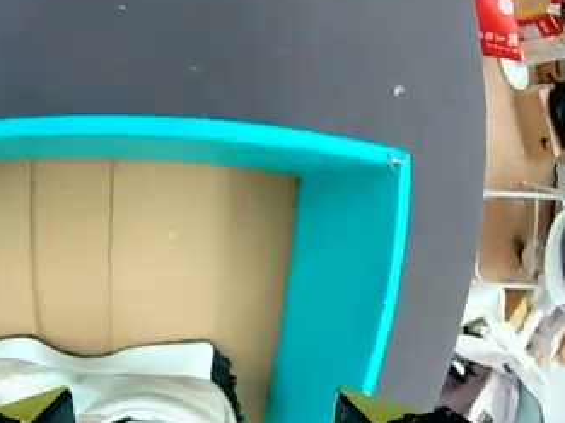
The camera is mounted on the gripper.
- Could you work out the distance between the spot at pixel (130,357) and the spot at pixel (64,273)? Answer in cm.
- 8.6 cm
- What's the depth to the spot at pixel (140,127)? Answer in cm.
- 13.0 cm
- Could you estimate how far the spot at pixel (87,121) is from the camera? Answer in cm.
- 12.3 cm
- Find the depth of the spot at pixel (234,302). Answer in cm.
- 28.8 cm
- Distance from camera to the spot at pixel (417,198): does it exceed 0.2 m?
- yes
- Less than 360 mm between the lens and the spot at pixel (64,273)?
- yes
